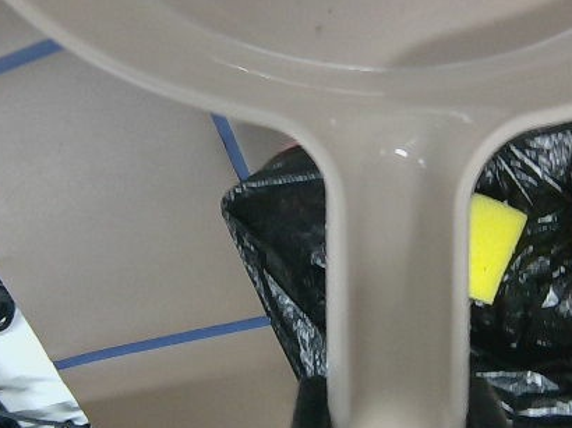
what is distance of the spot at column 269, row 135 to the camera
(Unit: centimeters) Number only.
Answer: 45.3
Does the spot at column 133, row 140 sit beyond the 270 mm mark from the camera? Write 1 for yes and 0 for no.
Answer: 1
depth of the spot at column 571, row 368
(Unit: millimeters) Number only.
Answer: 410
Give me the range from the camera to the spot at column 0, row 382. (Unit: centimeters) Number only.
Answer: 67.2
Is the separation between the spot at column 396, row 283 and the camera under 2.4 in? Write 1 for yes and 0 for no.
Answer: 0
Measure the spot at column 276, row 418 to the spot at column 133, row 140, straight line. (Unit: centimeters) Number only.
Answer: 26.3
